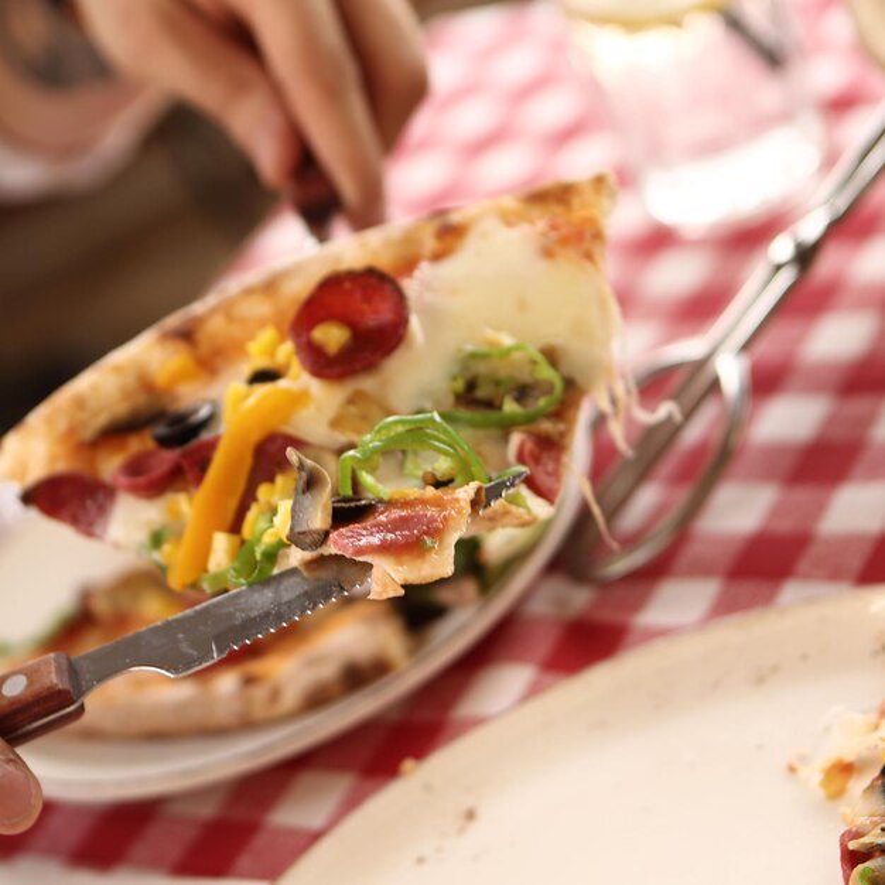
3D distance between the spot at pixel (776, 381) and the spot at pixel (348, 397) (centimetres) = 17.8
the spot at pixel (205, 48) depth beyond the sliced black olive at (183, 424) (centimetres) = 15.2
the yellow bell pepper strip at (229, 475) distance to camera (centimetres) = 55.2
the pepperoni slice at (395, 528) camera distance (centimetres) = 48.6
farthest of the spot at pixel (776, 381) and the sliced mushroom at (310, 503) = spot at pixel (776, 381)
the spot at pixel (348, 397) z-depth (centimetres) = 56.3
